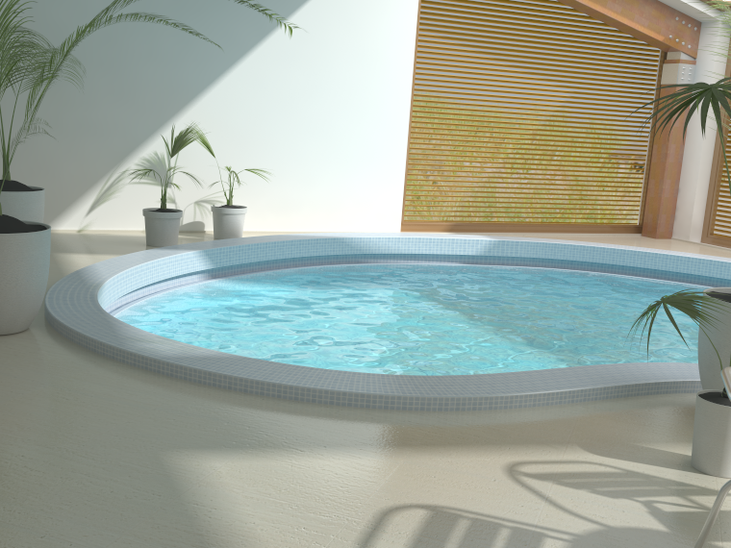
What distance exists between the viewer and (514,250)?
35.0 ft

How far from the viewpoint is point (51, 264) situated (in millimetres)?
7398

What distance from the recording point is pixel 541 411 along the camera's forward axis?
4.46 m

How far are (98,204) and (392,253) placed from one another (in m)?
3.45

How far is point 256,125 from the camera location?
32.9ft

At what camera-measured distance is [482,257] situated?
10720 millimetres

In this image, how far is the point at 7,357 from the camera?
4675 mm

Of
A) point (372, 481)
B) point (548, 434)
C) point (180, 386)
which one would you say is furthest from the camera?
point (180, 386)

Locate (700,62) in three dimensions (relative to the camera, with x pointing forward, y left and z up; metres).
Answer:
(12.15, -4.68, 2.97)

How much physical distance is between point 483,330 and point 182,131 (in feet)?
13.4

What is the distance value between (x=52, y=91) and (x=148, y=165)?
1.29m

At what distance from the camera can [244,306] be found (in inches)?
295

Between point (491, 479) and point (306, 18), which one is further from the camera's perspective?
point (306, 18)

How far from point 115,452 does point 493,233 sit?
8768mm

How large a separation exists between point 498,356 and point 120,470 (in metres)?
3.70

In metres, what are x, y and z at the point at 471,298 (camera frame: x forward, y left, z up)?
(8.57, -1.06, -0.25)

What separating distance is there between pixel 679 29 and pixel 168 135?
722 centimetres

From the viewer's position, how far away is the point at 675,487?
3.61 metres

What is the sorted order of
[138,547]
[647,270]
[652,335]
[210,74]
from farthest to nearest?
1. [647,270]
2. [210,74]
3. [652,335]
4. [138,547]

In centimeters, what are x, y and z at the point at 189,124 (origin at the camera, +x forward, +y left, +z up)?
(970, 201, 171)

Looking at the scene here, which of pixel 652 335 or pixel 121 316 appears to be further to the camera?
pixel 652 335

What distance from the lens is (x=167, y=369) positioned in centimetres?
455

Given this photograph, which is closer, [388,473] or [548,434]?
[388,473]
